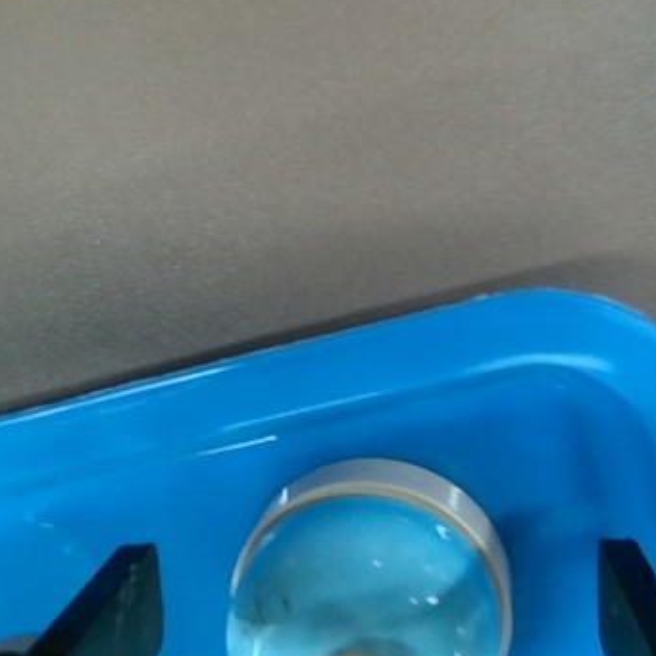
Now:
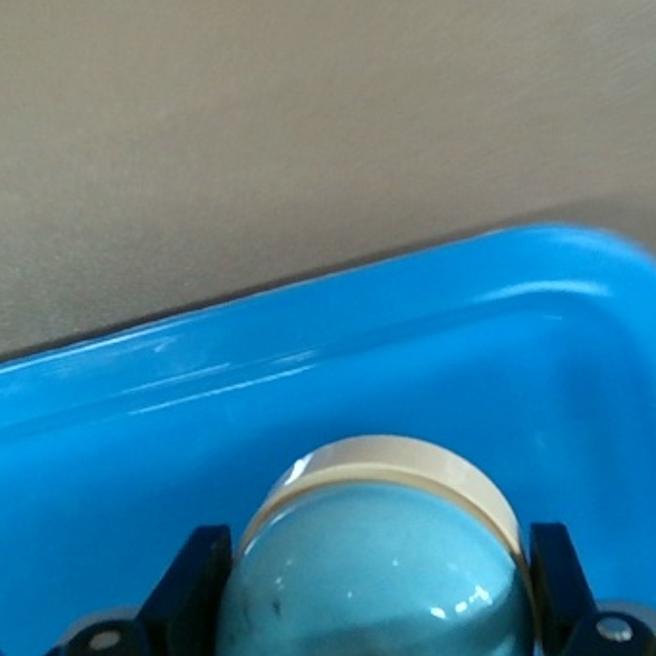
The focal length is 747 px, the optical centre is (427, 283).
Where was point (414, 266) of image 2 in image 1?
[396, 332]
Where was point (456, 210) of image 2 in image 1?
[452, 265]
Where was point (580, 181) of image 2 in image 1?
[587, 235]
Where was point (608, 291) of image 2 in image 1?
[609, 363]
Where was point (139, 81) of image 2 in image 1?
[115, 124]
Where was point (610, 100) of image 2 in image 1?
[622, 147]
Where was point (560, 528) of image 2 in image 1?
on the gripper
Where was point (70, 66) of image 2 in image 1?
[44, 108]
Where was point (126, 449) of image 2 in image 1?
[95, 515]
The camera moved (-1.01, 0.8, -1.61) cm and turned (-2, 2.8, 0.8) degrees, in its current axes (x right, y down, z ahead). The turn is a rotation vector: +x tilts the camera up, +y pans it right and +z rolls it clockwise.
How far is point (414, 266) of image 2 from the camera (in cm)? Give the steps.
Match in image 1: (396, 332)
Lens distortion: small
Without the rotation = (396, 332) rotated by (2, -2.8, -0.8) degrees = (360, 307)
Shift in x = 360 − 414 = -54 px
Pixels from centre = 360 − 427 = -67 px
Depth = (focal length × move right − pixels from centre × move ahead) ÷ shift = (747 × (-1.01) − (-67) × (-1.61)) ÷ (-54) = (-754.47 − 107.87) ÷ (-54) = -862.34 ÷ (-54) = 16.0 cm
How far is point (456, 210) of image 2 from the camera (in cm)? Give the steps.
Match in image 1: (452, 265)
Lens distortion: small
Without the rotation = (452, 265) rotated by (2, -2.8, -0.8) degrees = (415, 239)
Shift in x = 415 − 456 = -41 px
Pixels from centre = 415 − 427 = -12 px
Depth = (focal length × move right − pixels from centre × move ahead) ÷ shift = (747 × (-1.01) − (-12) × (-1.61)) ÷ (-41) = (-754.47 − 19.32) ÷ (-41) = -773.79 ÷ (-41) = 18.9 cm
